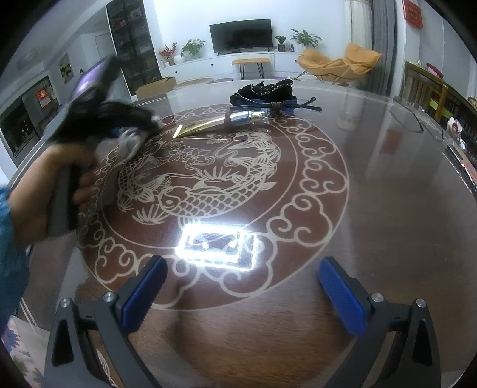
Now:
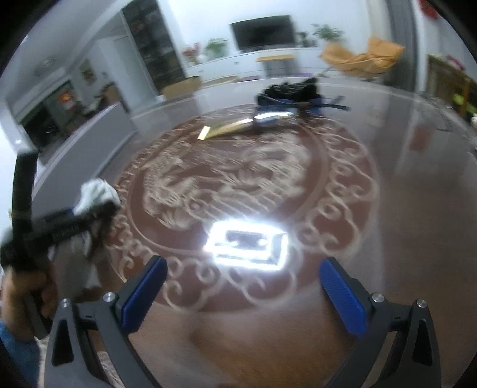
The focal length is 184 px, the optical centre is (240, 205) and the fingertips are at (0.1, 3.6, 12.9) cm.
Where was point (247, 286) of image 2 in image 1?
[223, 278]
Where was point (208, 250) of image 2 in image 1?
[183, 245]
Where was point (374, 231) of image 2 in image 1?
[344, 222]
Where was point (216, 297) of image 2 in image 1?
[193, 291]
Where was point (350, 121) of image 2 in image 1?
[323, 121]
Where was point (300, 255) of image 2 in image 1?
[275, 247]
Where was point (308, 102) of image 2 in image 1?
[282, 103]
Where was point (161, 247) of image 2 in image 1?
[135, 244]
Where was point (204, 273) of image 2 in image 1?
[179, 268]
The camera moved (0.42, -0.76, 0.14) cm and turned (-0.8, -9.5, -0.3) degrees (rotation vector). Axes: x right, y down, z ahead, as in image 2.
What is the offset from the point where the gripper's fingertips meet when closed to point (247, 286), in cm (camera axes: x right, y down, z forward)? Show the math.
Same point in image 1: (223, 278)
Lens distortion: too large to triangulate
Depth ≈ 13.1 cm
Right of the camera ≈ 0.5 cm
Down from the camera ≈ 6.1 cm
From the fingertips = (right, down, depth) - fingertips = (0.5, 6.1, 13.1) - (0.1, 3.6, 12.9) = (0.4, 2.5, 0.2) cm
Between the fingers? no
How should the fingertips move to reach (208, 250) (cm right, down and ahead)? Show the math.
Same point in image 1: (183, 245)
Lens distortion: small
Without the rotation = (183, 245) rotated by (0.8, 9.5, 0.3) degrees = (215, 241)
Shift in y = 241 - 250 = -9 px, too small to triangulate
Depth ≈ 15.9 cm
Right of the camera = (x - centre x) × depth / focal length = (208 - 240) × 15.9 / 184 = -2.8 cm
Down from the camera = (y - centre y) × depth / focal length = (250 - 205) × 15.9 / 184 = 3.9 cm
From the fingertips = (right, down, depth) - fingertips = (-2.8, 3.9, 15.9) - (0.1, 3.6, 12.9) = (-2.9, 0.3, 3.0) cm
Between the fingers? no
